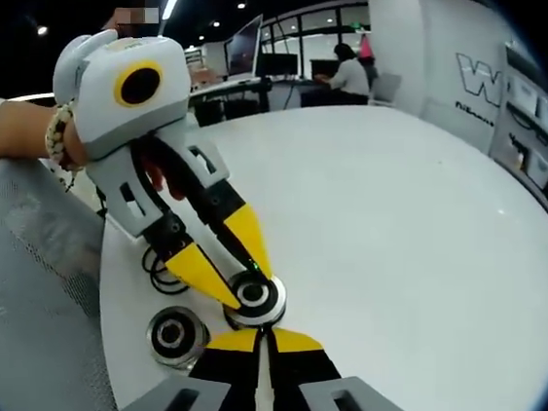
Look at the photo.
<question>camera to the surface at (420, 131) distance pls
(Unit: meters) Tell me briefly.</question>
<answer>Estimated at 0.541 m.</answer>
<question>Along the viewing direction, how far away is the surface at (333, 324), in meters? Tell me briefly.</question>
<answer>Looks like 0.117 m.</answer>
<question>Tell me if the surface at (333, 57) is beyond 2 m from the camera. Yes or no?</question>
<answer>Yes.</answer>
